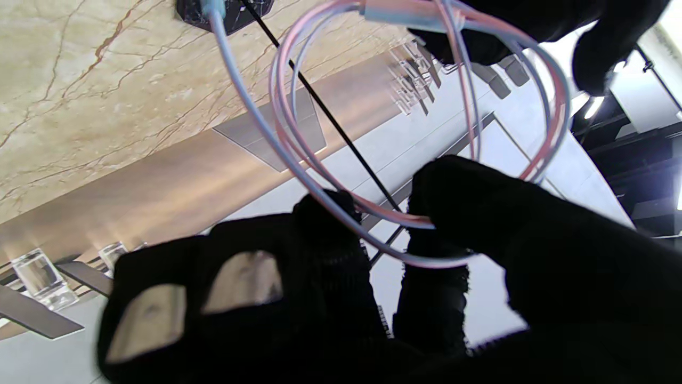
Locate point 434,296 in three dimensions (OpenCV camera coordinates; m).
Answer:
(0.037, 0.041, 0.114)

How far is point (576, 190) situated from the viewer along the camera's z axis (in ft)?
3.40

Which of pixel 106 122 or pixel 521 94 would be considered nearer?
pixel 106 122

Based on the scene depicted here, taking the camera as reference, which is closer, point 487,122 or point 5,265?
point 5,265

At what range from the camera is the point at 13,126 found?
22.9 cm

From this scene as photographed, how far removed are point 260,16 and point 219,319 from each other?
0.982 feet

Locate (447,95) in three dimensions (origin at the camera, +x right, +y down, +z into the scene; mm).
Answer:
(326, -296, 889)

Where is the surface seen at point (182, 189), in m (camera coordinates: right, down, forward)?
(-0.243, -0.005, 0.446)

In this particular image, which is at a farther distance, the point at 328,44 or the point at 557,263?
the point at 328,44

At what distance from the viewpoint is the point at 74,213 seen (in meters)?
0.40

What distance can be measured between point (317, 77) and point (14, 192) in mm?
437

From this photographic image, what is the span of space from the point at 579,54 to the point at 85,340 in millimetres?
560

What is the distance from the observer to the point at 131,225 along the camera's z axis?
16.53 inches

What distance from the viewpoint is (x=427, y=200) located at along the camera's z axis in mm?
88

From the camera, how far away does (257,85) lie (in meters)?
0.42

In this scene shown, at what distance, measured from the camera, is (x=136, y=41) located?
0.23m

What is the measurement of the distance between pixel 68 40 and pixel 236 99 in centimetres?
22.9

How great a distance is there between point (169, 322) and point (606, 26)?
19.0 cm

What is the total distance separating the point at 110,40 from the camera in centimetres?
21.9

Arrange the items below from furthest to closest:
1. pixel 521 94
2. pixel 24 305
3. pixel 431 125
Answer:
pixel 521 94 → pixel 431 125 → pixel 24 305

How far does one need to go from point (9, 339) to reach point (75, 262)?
0.10 meters

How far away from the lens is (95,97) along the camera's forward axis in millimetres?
258

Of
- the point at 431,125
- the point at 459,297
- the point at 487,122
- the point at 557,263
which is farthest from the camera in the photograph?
the point at 487,122
